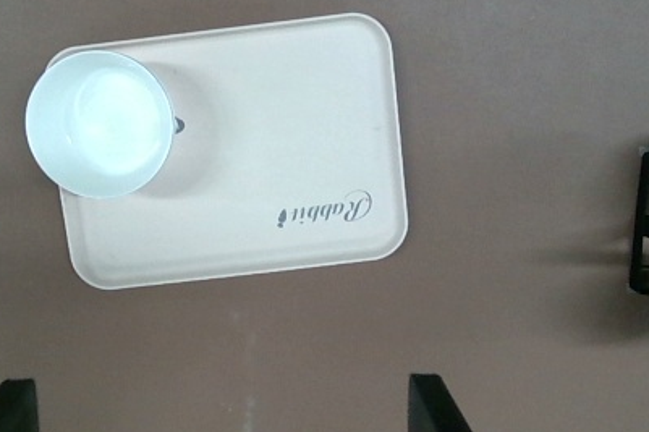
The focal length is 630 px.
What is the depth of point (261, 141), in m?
0.559
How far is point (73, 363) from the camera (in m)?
0.587
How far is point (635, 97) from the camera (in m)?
0.554
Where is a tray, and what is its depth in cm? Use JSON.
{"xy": [295, 146], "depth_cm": 56.0}
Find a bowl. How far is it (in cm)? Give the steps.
Position in the image: (99, 122)
Opposite edges: (66, 58), (133, 191)
Size in pixels = √((133 − 66)² + (191 − 58)²) = 149 px
Real size ≈ 12.0 cm
Distance = focal length × real size ÷ size in pixels = 630 × 12.0 ÷ 149 = 50.7 cm
